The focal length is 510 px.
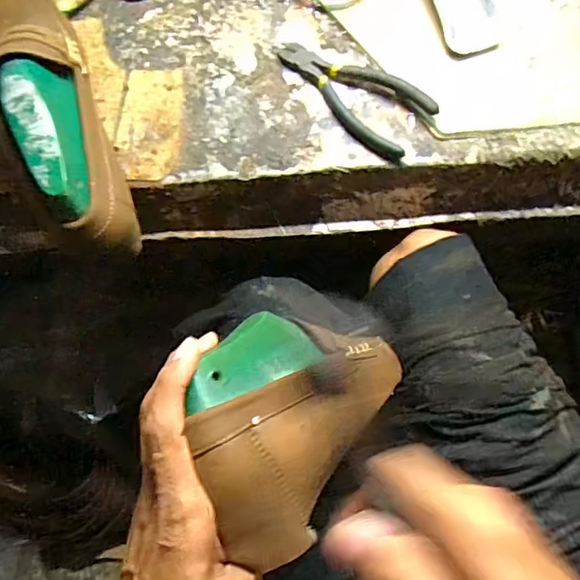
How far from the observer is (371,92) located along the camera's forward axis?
46.1 centimetres

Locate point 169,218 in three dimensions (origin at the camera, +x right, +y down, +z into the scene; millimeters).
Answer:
(-114, -68, 482)

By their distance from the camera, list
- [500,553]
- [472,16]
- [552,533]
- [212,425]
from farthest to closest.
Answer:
[472,16], [552,533], [212,425], [500,553]

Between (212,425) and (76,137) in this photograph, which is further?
(76,137)

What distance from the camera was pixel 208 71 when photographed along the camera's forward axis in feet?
1.550

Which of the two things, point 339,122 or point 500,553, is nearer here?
point 500,553

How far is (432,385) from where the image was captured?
1.287 feet

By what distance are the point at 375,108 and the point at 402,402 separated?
255 millimetres

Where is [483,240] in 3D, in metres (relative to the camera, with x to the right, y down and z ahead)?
(0.374, -0.095, 0.988)

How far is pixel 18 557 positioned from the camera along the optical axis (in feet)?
2.832

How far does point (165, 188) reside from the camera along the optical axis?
44.5 cm

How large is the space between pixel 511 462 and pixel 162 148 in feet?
1.229

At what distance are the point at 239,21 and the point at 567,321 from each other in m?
0.731

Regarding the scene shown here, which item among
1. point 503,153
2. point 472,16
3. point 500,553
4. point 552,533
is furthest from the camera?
point 472,16

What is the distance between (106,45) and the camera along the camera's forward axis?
0.480 metres

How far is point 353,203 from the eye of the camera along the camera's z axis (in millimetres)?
474

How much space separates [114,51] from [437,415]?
431 millimetres

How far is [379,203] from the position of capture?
47.4 cm

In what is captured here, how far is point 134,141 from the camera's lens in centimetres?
45.0

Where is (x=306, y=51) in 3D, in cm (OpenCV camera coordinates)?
(1.5, -21.6, 46.4)

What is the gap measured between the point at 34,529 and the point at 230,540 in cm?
77.6

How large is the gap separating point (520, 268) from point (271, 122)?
2.188ft
